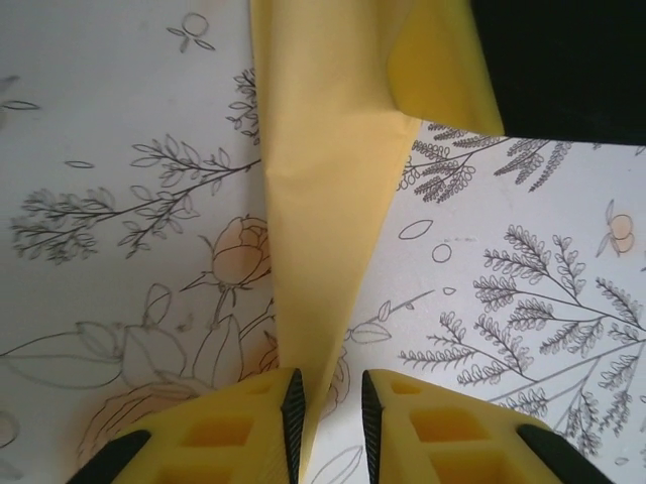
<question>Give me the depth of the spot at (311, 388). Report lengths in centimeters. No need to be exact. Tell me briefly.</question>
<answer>The camera sees the spot at (311, 388) at a depth of 11 cm.</answer>
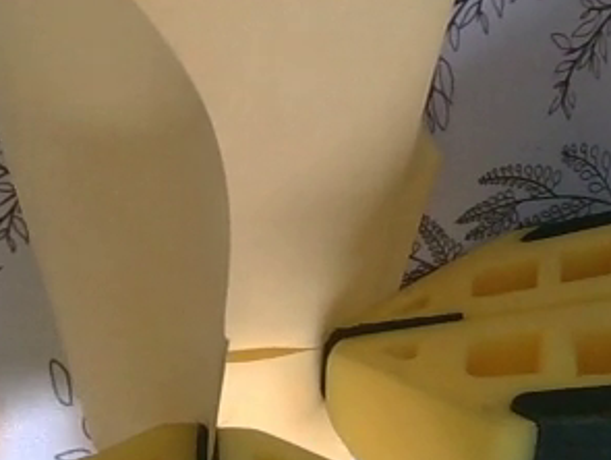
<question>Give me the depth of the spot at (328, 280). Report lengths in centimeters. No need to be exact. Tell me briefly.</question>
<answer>The camera sees the spot at (328, 280) at a depth of 13 cm.</answer>
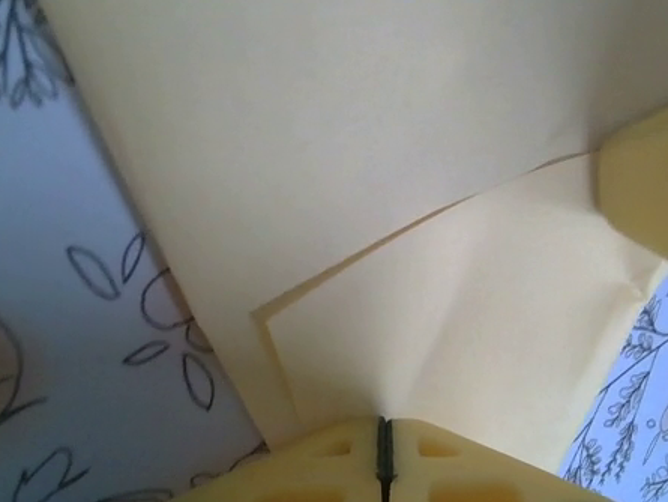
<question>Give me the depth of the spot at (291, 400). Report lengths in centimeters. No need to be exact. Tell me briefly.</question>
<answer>The camera sees the spot at (291, 400) at a depth of 8 cm.</answer>
